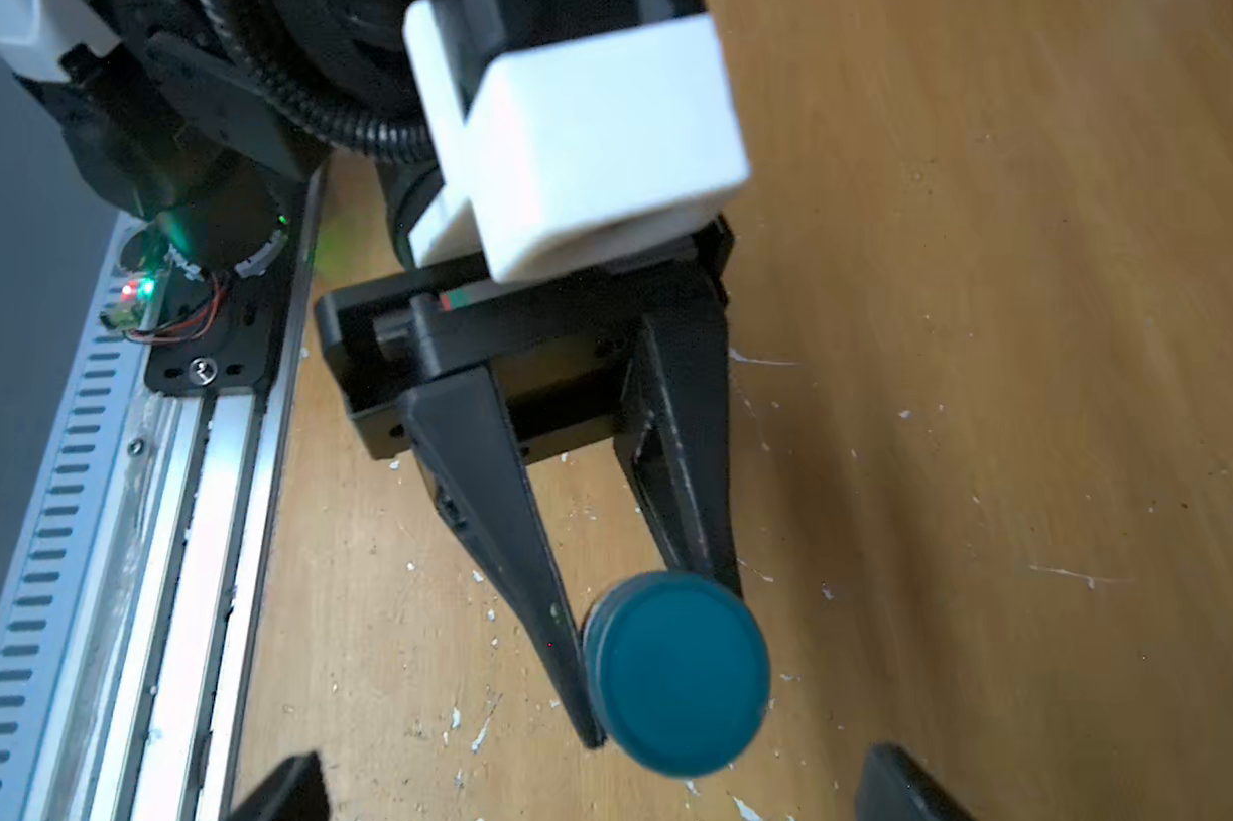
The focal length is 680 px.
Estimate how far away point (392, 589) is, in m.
0.348
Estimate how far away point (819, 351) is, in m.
0.395
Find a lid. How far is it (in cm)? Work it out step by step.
Location: (673, 641)
Endpoints: (590, 688), (768, 659)
Apparent span = √((768 − 590)² + (688 − 659)²) = 180 px
Physical span ≈ 3.3 cm
Depth = focal length × physical span / apparent span = 680 × 3.3 / 180 = 12.5 cm
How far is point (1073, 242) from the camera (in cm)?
42.1
